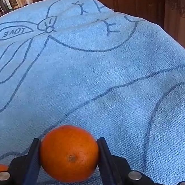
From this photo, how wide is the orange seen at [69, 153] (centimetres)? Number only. 3.7
